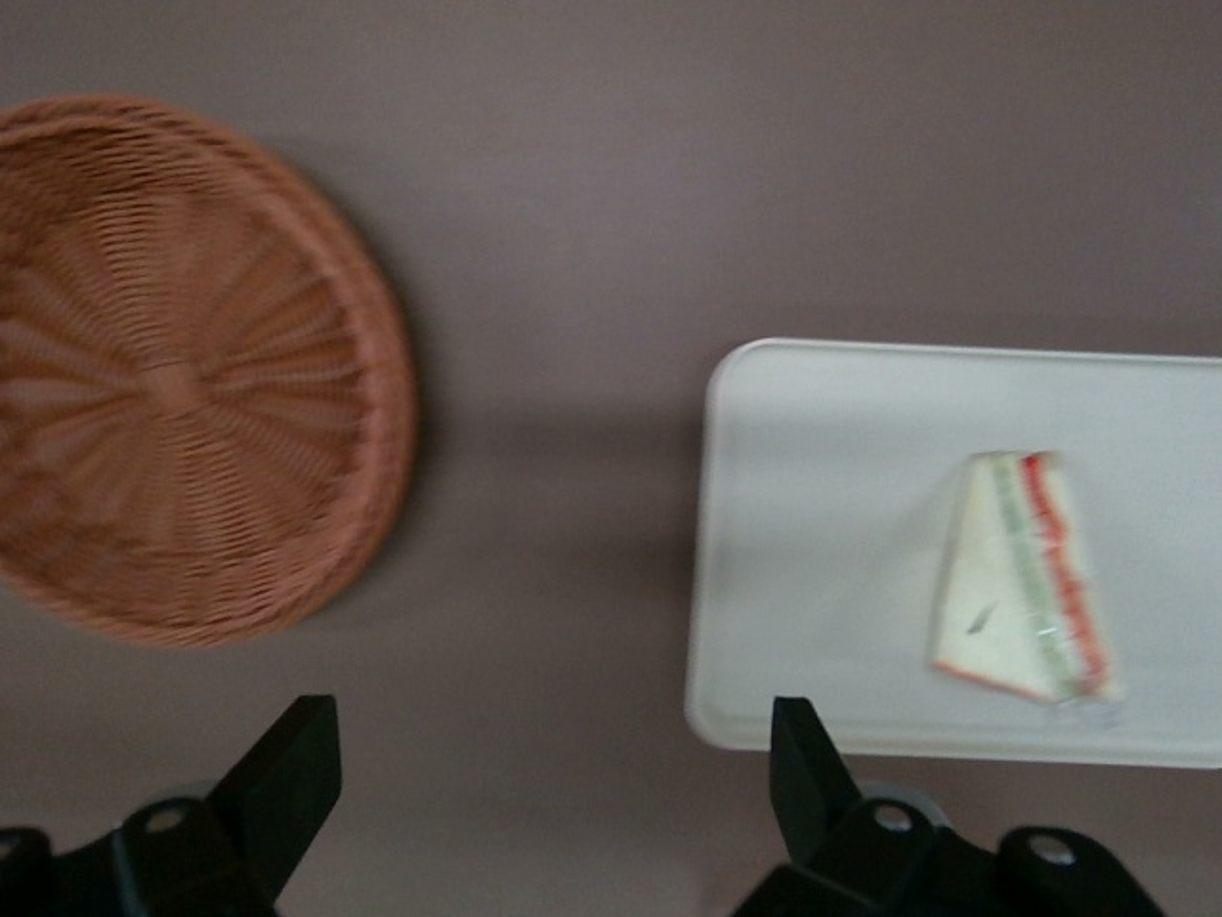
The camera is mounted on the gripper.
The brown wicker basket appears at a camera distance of 43.3 cm.
